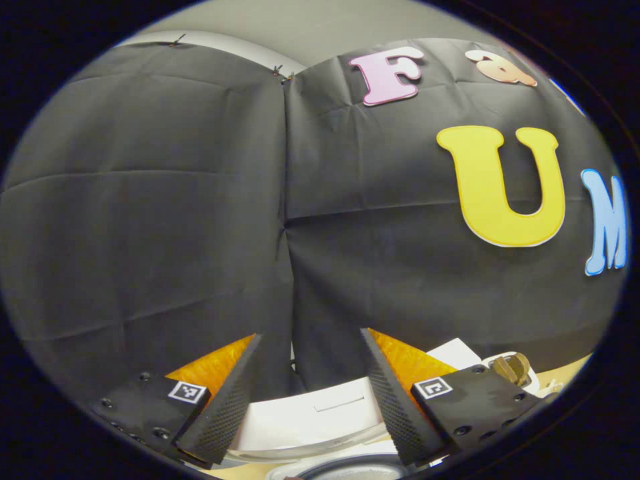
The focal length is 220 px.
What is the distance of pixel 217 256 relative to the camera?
1.834ft

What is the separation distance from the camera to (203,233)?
52.8 centimetres

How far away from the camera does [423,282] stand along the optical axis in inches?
19.48

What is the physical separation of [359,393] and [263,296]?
0.624 m

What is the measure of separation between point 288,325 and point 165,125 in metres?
0.880

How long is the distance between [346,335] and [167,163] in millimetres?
789

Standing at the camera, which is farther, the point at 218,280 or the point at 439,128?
the point at 218,280

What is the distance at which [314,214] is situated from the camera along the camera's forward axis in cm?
70.4

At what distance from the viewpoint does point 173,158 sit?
1.443ft

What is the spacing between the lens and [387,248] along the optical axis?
21.92 inches

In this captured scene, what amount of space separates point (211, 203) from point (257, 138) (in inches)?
13.80

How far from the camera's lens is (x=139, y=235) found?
14.56 inches

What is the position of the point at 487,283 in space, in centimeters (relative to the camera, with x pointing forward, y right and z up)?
(39.2, 41.1, -11.8)

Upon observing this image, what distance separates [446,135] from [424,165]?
0.119 metres

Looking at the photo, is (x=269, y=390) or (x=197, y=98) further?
(x=269, y=390)

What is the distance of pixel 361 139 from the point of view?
0.594 meters

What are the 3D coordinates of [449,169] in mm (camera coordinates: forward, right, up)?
(434, 325, 199)

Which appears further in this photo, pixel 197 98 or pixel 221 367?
pixel 197 98

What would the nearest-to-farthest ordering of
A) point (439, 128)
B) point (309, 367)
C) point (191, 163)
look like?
point (439, 128), point (191, 163), point (309, 367)

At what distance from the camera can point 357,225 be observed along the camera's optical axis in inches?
24.04

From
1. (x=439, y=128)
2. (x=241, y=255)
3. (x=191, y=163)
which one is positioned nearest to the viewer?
(x=439, y=128)

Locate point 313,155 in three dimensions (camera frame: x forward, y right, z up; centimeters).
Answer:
(71.8, -2.3, 34.8)

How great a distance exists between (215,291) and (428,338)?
0.629 metres
